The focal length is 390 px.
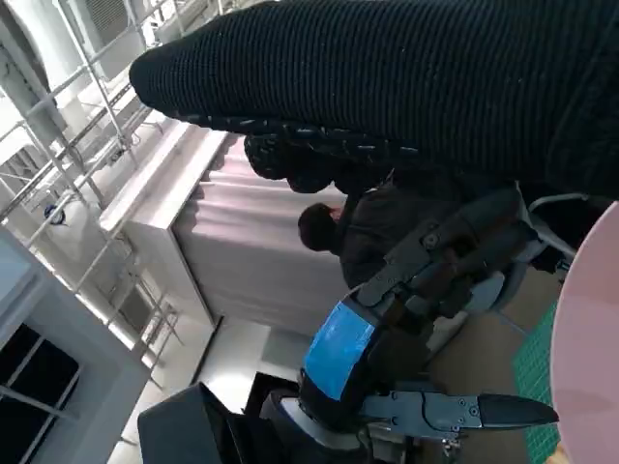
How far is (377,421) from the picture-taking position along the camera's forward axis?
0.661 feet

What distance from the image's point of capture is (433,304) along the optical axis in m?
0.195

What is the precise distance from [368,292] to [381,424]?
0.069 m

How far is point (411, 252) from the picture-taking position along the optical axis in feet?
0.665

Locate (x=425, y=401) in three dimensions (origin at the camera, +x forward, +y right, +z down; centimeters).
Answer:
(19.2, 5.8, 8.5)

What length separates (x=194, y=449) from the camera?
0.166m

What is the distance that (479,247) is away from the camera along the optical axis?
0.652ft

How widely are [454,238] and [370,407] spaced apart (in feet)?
0.320

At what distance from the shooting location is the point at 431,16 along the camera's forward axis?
0.100 m

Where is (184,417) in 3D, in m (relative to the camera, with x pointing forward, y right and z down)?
(0.174, -0.056, 0.084)

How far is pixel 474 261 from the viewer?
7.77 inches

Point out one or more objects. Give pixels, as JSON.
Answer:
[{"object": "person", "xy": [364, 238]}]

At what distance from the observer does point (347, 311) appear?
197 millimetres
